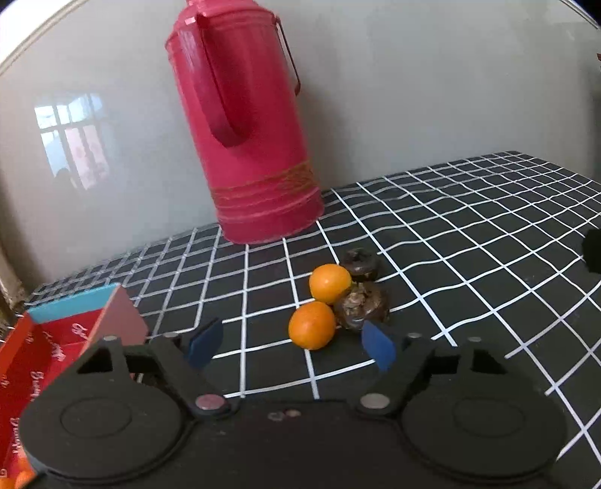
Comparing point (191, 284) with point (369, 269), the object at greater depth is point (191, 284).
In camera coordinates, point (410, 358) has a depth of 3 inches.
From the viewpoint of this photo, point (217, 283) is 11 inches away.
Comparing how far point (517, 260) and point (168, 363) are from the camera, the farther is point (517, 260).
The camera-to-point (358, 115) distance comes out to 16 inches.
